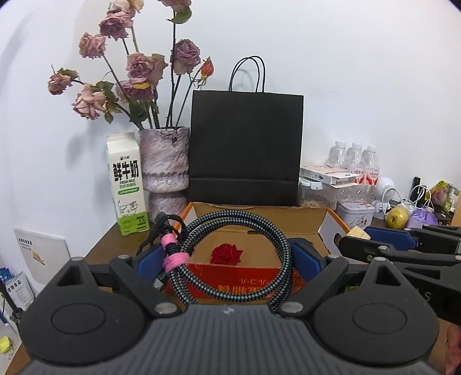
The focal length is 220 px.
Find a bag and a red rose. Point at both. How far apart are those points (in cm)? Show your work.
Bag: at (246, 147), depth ≈ 46.4 cm
Red rose: at (226, 254), depth ≈ 36.5 cm
Gap across the image ≈ 21.0 cm
Depth gap = 46.4 - 36.5 = 9.9 cm
Total distance = √(gap across the image² + depth gap²) = √(21.0² + 9.9²) = 23.2 cm
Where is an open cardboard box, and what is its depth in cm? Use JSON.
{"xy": [283, 221], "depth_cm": 48.3}
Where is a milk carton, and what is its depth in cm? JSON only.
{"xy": [126, 184], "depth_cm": 43.2}
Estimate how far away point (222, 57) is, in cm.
49.5
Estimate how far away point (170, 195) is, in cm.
49.2
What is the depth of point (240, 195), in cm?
49.1
